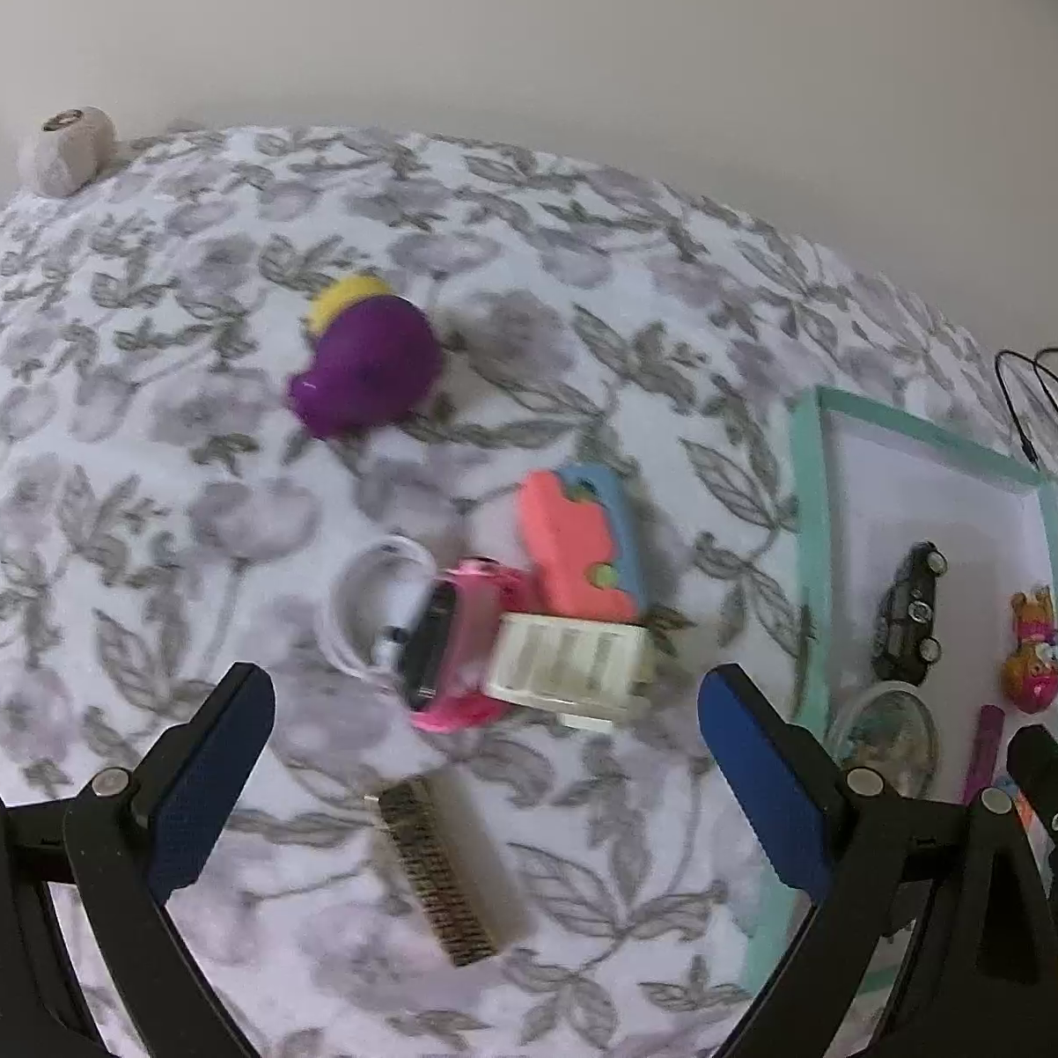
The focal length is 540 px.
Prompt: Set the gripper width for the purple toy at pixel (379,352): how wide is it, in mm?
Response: 68

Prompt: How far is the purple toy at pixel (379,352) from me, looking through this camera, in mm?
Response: 211

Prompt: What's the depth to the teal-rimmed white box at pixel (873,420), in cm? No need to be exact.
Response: 24

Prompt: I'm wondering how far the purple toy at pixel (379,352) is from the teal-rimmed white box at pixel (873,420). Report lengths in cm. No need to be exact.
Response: 26

